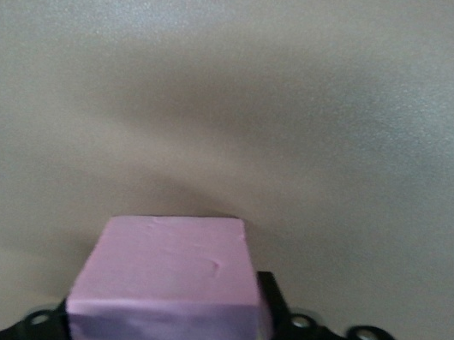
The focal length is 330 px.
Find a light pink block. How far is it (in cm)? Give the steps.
Pixel: (164, 296)
Edge pixels: (70, 292), (258, 292)
Apparent size = 258 - 70 = 188 px
True size ≈ 6.3 cm
Depth = focal length × true size / apparent size = 330 × 6.3 / 188 = 11.1 cm
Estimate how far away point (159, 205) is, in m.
0.16
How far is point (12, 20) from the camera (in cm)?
13.1
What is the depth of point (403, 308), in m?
0.18
